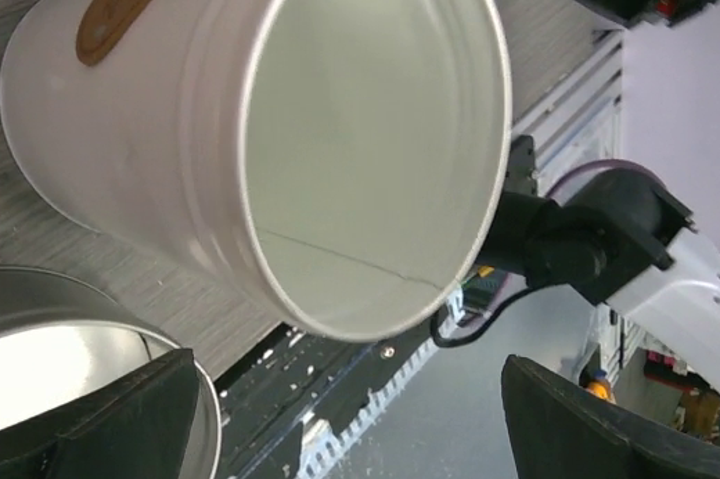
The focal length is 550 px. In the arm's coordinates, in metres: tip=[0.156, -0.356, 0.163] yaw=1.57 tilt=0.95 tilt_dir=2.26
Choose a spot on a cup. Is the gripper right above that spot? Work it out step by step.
Cup: at (330, 147)
Spot straight below the gripper: (107, 261)
Error right in the image ≈ 0.051 m
Error up in the image ≈ 0.052 m
Image right, in the arm's axes = (cos(yaw), sin(yaw)) = (cos(1.57), sin(1.57)) = (0.001, 1.000)
Image up, in the arm's axes = (-sin(yaw), cos(yaw)) = (-1.000, 0.001)
Move = error right * image right + error up * image up = 0.051 * (0.001, 1.000) + 0.052 * (-1.000, 0.001) = (-0.052, 0.051) m
Target = tip + move = (0.156, -0.356) + (-0.052, 0.051) = (0.104, -0.305) m
Distance to move = sqrt((-0.052)^2 + 0.051^2) = 0.073 m
Lined up (within 0.02 m)? 0.073 >= 0.02, so no
